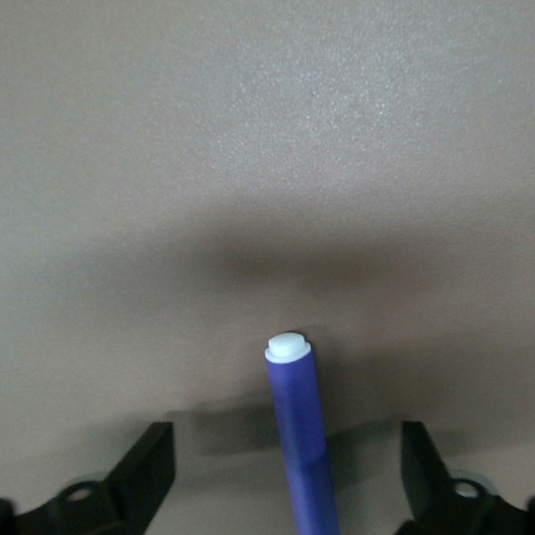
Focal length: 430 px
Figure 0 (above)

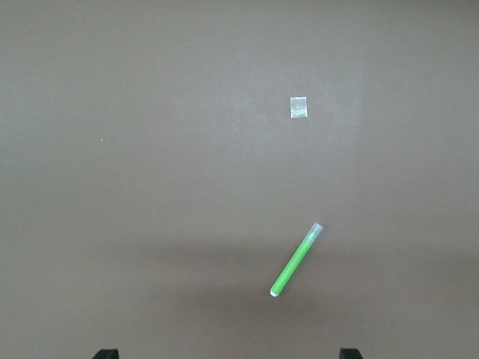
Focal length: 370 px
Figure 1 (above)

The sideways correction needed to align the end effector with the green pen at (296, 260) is 7.4cm to the right.
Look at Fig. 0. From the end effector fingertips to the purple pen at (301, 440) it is 2.7cm.
